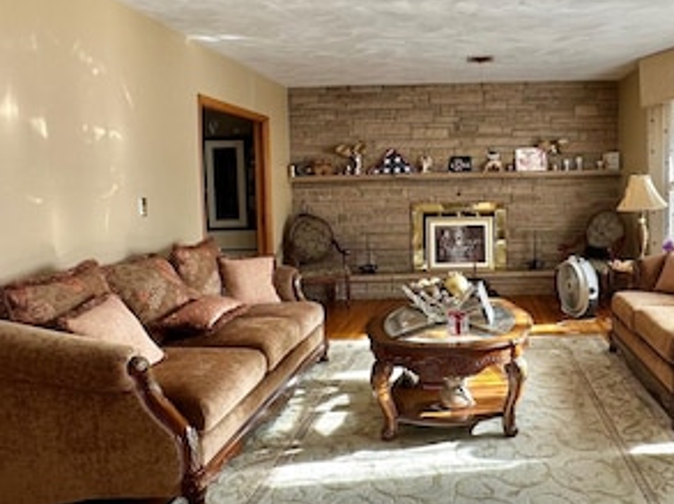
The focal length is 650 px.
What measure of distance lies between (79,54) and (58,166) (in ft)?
2.14

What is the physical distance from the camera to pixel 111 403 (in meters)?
2.83

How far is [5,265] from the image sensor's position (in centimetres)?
332

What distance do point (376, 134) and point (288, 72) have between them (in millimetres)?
1314

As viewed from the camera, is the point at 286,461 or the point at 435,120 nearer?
the point at 286,461

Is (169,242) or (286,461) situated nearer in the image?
(286,461)

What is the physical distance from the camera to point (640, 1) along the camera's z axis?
3.72 meters

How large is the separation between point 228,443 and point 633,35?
13.1 feet

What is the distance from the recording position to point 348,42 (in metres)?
5.14

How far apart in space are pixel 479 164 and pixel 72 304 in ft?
16.2

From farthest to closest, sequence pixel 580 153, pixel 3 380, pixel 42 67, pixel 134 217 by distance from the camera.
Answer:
pixel 580 153, pixel 134 217, pixel 42 67, pixel 3 380

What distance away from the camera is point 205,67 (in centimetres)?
551

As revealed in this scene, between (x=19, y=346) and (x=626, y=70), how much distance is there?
5.74 m

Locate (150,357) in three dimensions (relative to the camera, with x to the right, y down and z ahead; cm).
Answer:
(-79, 47, 326)

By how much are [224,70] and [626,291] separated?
12.5 feet

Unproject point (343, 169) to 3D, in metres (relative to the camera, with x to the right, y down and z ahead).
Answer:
(0.14, -0.95, 7.53)

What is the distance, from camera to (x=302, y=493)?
9.69ft

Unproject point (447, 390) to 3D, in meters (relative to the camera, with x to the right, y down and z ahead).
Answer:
(0.63, 0.75, 3.58)

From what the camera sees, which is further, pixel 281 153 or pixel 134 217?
pixel 281 153

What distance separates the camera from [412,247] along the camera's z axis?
7.42 m

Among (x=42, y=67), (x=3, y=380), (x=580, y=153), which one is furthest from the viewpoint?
(x=580, y=153)

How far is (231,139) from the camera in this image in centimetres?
804

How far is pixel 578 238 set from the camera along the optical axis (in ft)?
23.0
